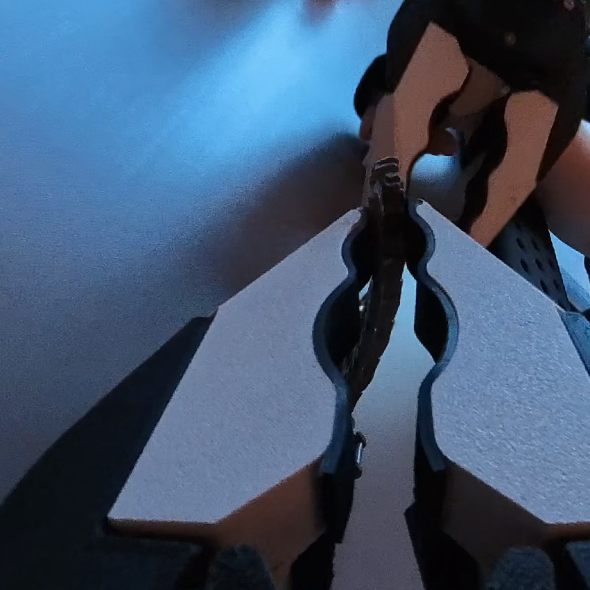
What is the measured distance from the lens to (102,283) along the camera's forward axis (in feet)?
0.532

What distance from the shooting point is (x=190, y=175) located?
0.672 feet

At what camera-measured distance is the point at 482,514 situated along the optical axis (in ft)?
0.218

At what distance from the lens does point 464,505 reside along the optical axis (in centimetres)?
6.9

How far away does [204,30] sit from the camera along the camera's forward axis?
25.7 centimetres

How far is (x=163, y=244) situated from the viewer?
182mm

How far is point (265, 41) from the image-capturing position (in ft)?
0.955

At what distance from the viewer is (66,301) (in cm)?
15.3

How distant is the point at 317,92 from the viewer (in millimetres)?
303
